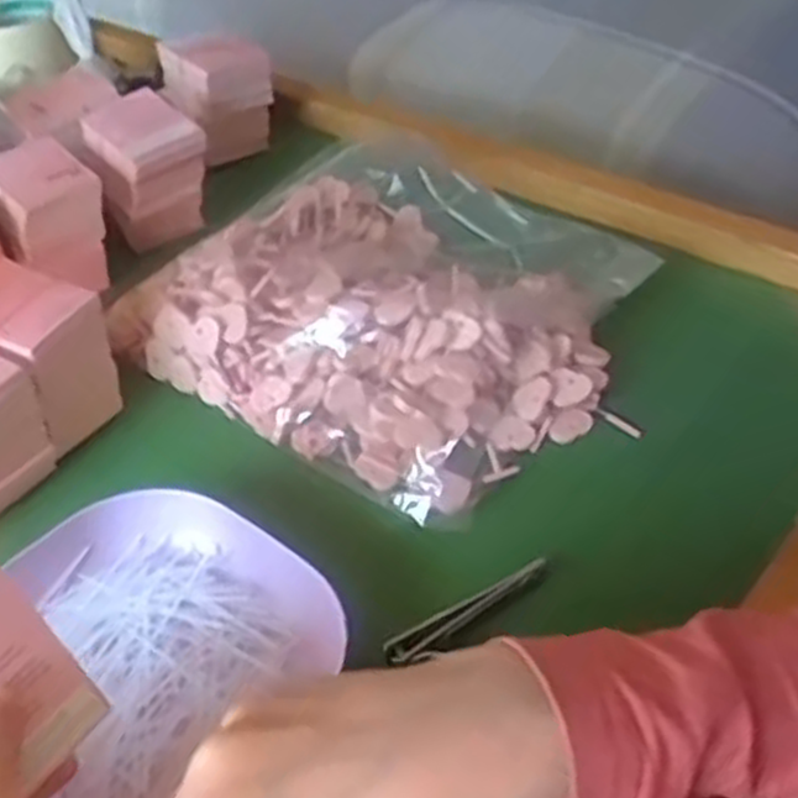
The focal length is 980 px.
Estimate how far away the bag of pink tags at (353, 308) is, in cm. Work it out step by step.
Opposite edges: (204, 237), (583, 435)
True span ≈ 22.2 cm
Span in the image = √((583 − 204)² + (435 − 237)²) = 428 px
Depth = focal length × true span ÷ span in the image = 980 × 22.2 ÷ 428 = 50.8 cm
